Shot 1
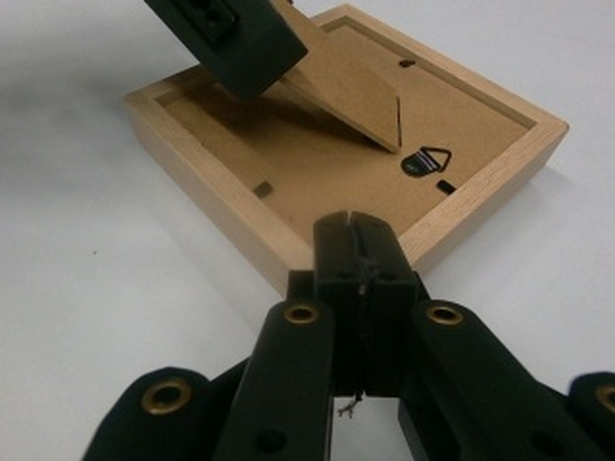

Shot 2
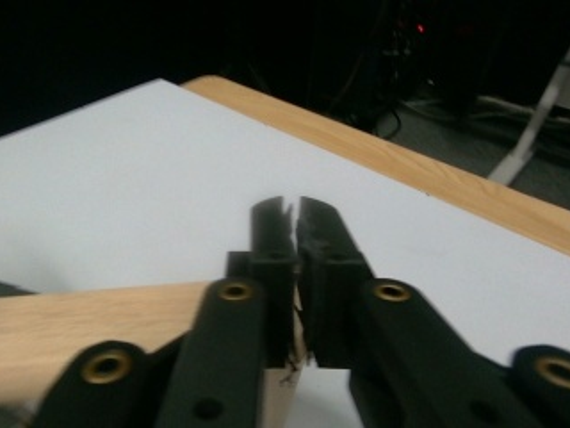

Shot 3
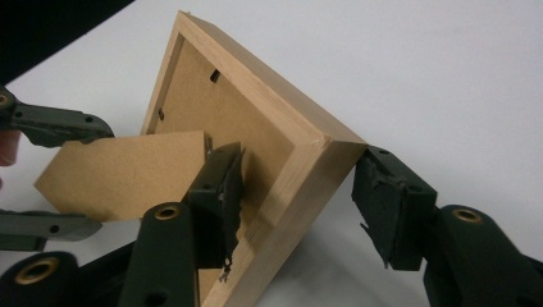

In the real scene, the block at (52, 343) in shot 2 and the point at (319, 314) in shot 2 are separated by 81 mm, point to point.
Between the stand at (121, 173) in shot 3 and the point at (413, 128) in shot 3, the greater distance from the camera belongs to the point at (413, 128) in shot 3.
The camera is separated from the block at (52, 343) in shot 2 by 107 mm.
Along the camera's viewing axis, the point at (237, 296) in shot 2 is 70 mm out.
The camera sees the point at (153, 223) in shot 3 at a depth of 61 mm.
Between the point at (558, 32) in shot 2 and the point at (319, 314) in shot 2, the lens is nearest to the point at (319, 314) in shot 2.
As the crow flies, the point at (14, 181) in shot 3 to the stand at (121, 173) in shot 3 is 215 mm.
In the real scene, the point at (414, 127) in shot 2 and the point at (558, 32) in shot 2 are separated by 589 mm, point to point.
